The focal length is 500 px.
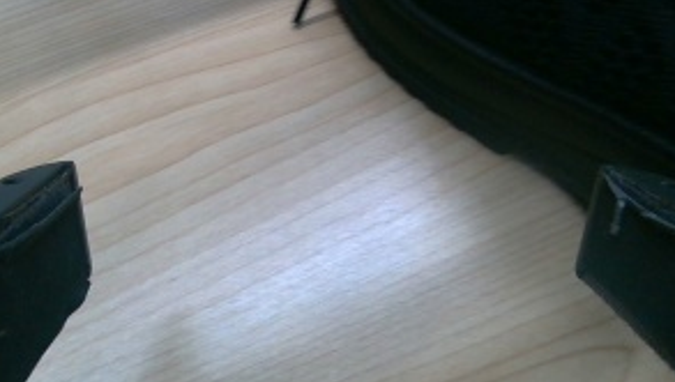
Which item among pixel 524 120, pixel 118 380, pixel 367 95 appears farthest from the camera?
pixel 367 95

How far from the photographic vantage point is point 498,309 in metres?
0.131

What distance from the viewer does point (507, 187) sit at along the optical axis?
0.148 metres

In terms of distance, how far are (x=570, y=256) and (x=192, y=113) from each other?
0.382 ft

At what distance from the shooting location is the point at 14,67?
0.158 metres

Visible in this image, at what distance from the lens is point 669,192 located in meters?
0.078

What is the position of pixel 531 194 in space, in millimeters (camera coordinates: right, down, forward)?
(55, 1, 147)

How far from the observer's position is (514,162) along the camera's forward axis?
0.500 ft

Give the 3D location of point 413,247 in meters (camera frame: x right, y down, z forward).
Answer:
(0.020, 0.015, 0.137)

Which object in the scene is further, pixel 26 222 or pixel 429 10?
pixel 429 10

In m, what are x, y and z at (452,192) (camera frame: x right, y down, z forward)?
(0.033, 0.000, 0.146)

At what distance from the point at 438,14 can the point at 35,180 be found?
0.111 metres

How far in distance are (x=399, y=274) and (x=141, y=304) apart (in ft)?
0.221

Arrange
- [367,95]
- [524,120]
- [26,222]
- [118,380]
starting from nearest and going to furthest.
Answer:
[26,222] → [118,380] → [524,120] → [367,95]

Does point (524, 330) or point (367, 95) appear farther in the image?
point (367, 95)

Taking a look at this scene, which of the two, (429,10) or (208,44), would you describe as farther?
(208,44)

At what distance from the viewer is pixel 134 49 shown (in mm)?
165

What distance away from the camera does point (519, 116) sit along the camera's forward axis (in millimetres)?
136

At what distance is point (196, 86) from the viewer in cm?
15.9

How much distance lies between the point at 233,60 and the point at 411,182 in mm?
72

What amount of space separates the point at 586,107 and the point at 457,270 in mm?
51

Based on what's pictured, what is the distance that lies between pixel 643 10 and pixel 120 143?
13.6 cm

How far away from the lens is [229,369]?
0.391ft
